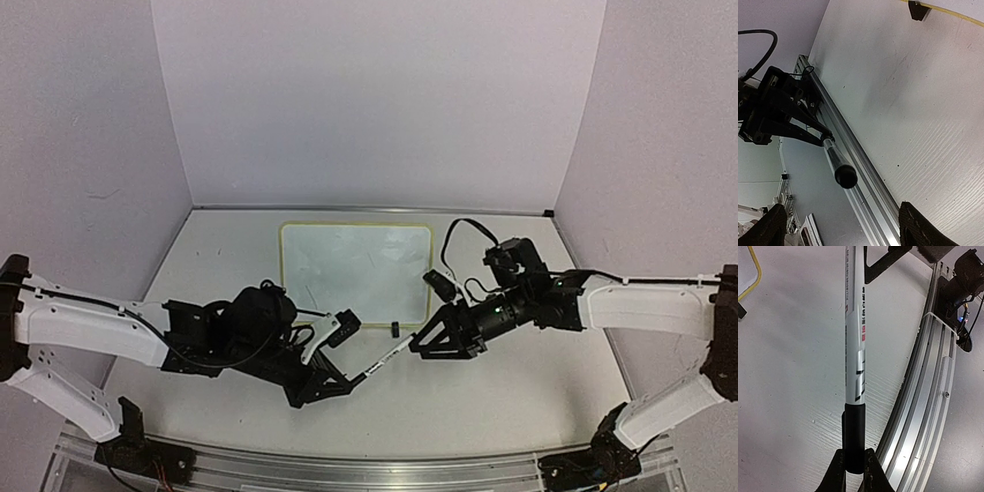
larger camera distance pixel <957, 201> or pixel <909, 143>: Pixel <909, 143>
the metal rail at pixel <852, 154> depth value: 0.357 m
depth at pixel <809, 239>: 0.510 m
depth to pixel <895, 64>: 0.286 m
